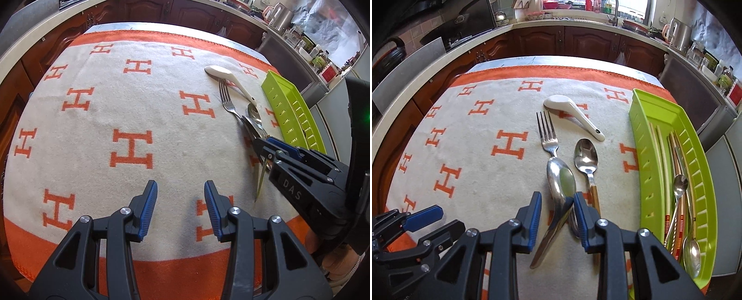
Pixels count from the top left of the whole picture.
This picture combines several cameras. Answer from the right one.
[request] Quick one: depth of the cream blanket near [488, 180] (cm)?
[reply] The camera is 15.7cm from the cream blanket near [488, 180].
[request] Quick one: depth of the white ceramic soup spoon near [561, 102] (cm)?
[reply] The camera is 20.1cm from the white ceramic soup spoon near [561, 102].
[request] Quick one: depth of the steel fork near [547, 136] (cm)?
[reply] The camera is 18.8cm from the steel fork near [547, 136].
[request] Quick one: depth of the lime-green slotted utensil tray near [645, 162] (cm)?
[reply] The camera is 14.8cm from the lime-green slotted utensil tray near [645, 162].
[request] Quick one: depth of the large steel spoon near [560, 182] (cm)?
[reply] The camera is 12.9cm from the large steel spoon near [560, 182].
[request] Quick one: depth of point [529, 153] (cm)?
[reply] The camera is 17.7cm from point [529, 153].
